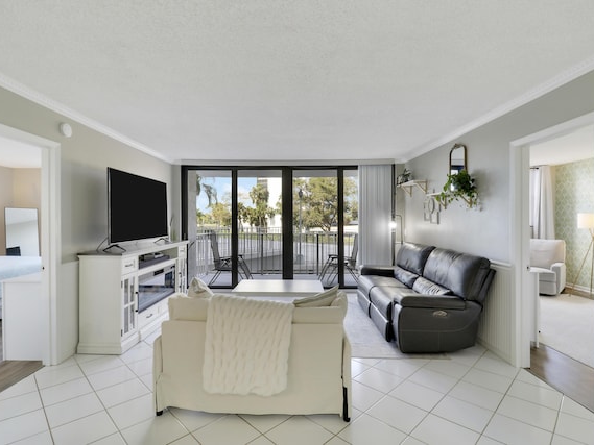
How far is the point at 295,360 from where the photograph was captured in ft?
6.60

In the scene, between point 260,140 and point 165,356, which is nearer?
point 165,356

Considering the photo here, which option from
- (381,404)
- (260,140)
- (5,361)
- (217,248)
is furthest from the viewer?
(217,248)

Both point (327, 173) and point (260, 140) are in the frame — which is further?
point (327, 173)

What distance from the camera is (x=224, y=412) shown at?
2.03m

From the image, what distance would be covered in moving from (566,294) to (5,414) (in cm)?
744

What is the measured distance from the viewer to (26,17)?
4.98 feet

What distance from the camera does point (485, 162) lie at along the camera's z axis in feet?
10.7

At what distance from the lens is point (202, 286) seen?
2.28 metres

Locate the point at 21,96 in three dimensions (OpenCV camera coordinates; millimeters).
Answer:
(-2233, -1023, 2380)

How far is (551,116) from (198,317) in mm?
3090

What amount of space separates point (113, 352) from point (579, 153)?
23.8 feet

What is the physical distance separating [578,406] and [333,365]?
183 centimetres

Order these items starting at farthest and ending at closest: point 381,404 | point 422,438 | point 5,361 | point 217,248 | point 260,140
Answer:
point 217,248, point 260,140, point 5,361, point 381,404, point 422,438

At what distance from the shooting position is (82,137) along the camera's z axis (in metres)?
3.07

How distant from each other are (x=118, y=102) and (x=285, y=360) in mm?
2575

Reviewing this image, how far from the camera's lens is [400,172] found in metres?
5.41

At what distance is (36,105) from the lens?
2.52 m

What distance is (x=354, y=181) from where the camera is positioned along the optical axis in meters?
5.54

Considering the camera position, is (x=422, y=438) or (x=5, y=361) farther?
(x=5, y=361)

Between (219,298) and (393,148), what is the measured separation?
3.56 meters

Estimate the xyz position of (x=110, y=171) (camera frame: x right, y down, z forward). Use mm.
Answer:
(-1974, -540, 3130)

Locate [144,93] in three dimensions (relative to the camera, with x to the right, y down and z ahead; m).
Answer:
(-1.26, -1.07, 2.46)
